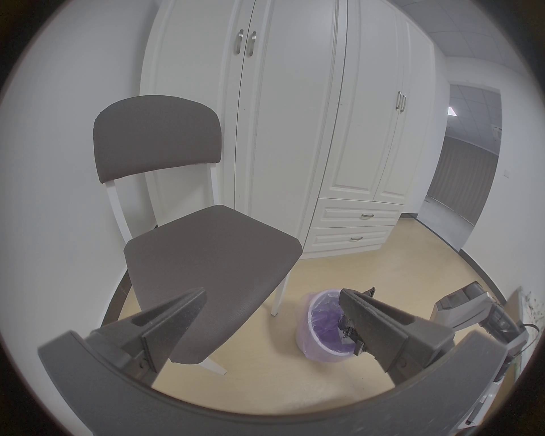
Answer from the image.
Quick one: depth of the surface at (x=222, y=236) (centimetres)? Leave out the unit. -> 38.0
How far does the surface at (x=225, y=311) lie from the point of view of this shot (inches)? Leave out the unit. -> 8.3
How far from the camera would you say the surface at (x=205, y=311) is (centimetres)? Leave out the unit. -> 20.5
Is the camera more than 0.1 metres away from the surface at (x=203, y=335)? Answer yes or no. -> yes
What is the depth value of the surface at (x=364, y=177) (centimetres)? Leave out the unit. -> 69.6
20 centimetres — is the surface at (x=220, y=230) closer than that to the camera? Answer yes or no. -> no
